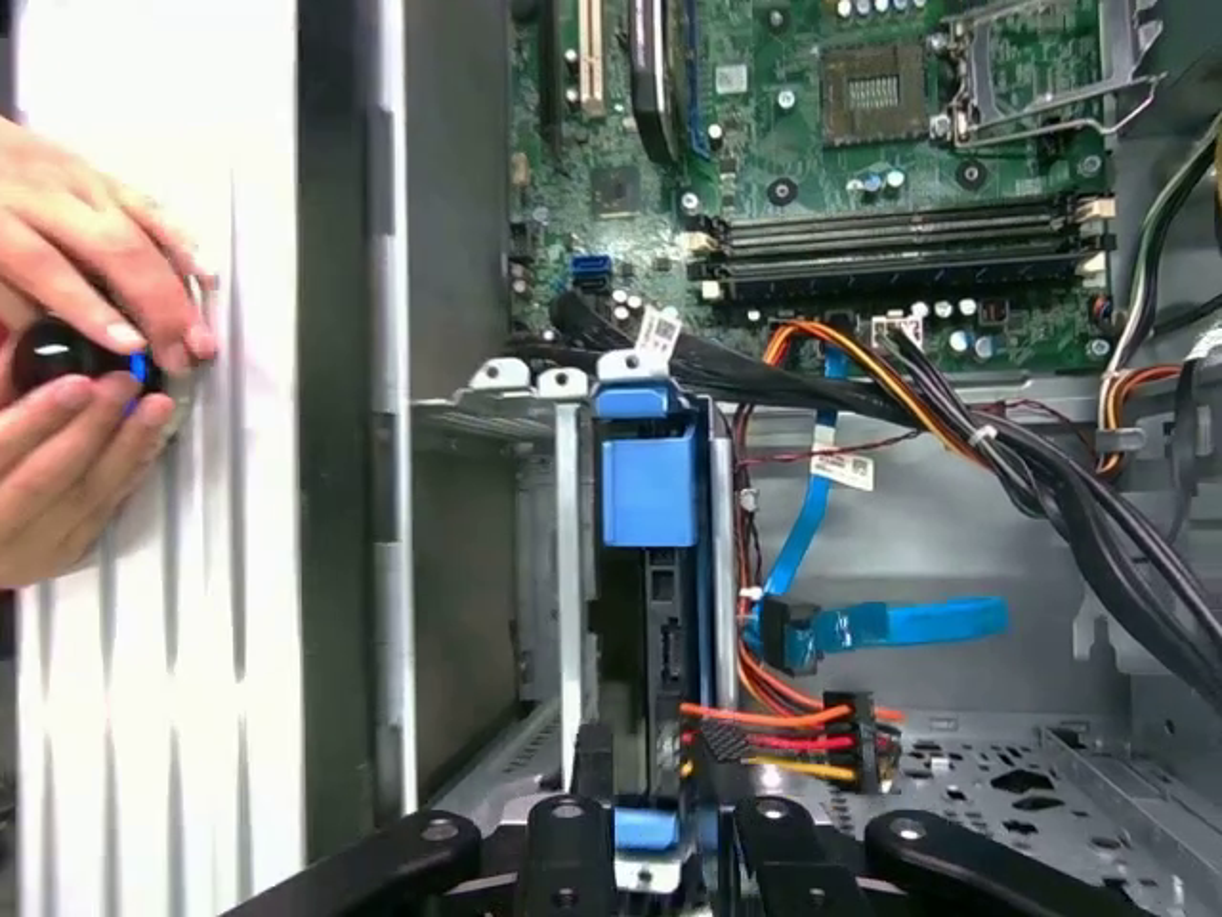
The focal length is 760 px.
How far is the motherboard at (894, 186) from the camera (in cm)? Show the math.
Actual size ≈ 24.4 cm
Opposite edges: (510, 186), (1108, 186)
Apparent size = 1108 − 510 = 598 px
Depth = focal length × actual size ÷ apparent size = 760 × 24.4 ÷ 598 = 31.0 cm
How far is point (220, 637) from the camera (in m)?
0.387
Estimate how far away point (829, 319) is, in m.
0.292
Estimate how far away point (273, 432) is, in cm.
38.5
